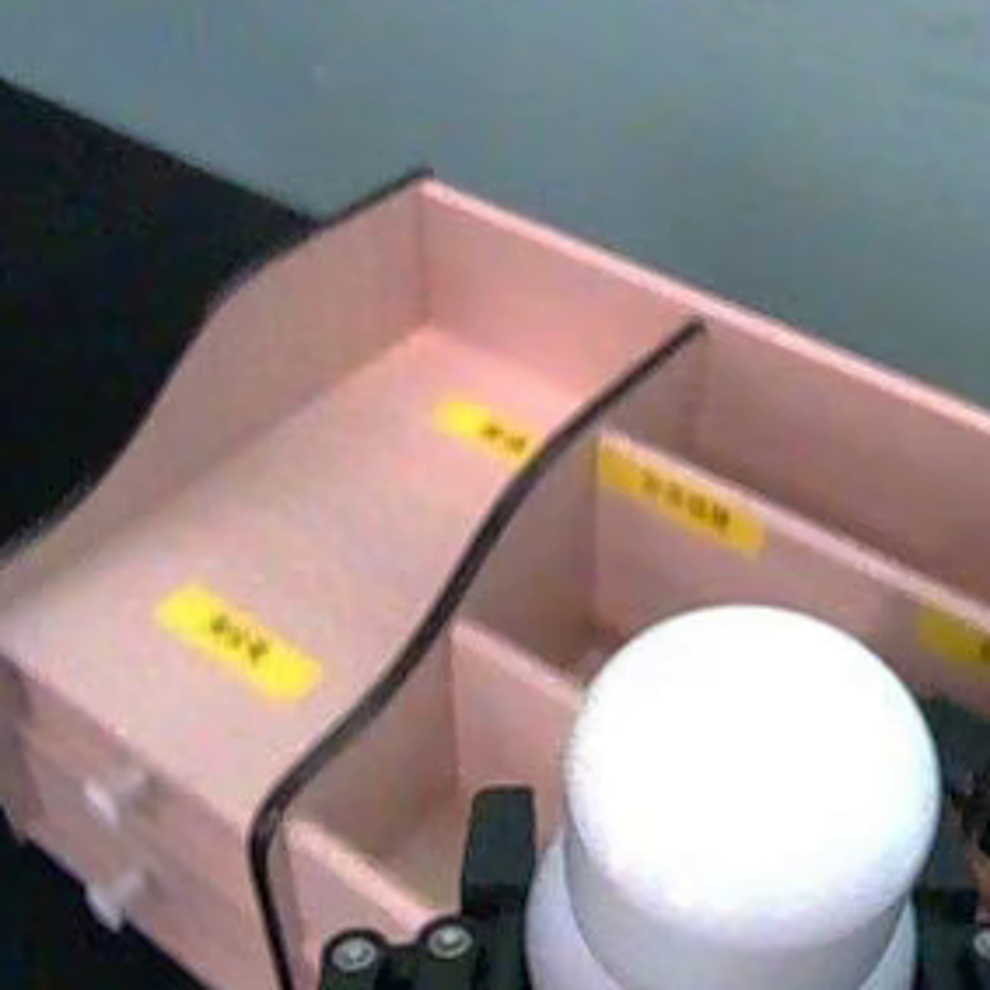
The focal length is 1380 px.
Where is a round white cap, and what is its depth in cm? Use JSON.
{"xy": [746, 767], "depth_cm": 11.8}
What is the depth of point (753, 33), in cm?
47.9
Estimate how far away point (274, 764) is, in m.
0.322
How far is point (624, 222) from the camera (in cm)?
56.0
